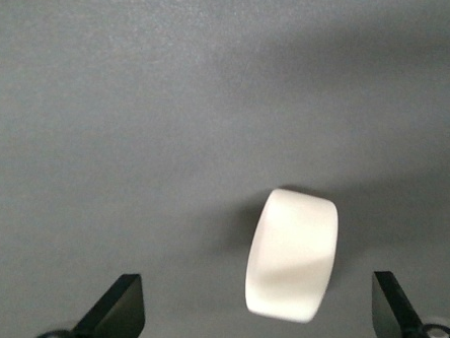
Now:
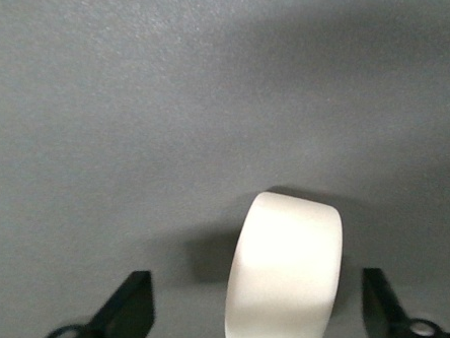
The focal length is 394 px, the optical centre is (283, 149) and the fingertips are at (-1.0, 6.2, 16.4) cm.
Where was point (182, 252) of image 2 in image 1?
[205, 231]
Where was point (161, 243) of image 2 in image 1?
[185, 224]
